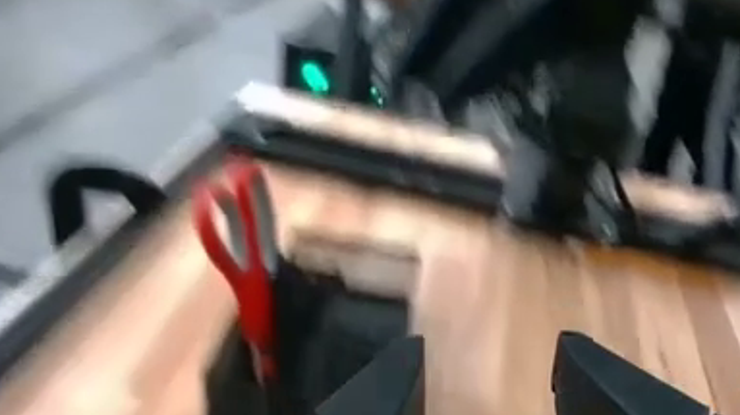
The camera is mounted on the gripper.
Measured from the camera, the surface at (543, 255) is 61.7 centimeters away.
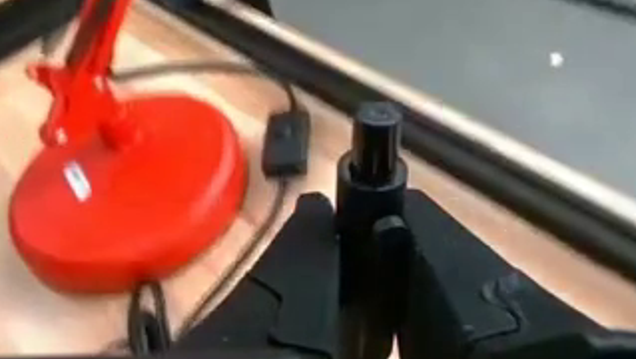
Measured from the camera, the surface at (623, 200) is 33.5 centimeters away.
